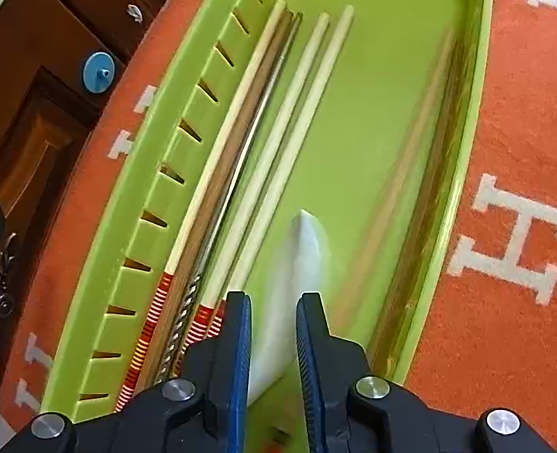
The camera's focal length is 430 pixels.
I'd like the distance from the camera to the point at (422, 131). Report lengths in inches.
That's 6.7in.
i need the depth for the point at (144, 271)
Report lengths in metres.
That's 0.173m.
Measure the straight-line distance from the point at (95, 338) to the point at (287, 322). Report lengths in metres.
About 0.077m, straight-line.
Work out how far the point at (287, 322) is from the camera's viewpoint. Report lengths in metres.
The depth is 0.161m.
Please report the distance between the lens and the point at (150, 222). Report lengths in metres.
About 0.170m.
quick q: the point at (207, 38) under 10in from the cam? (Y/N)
Y
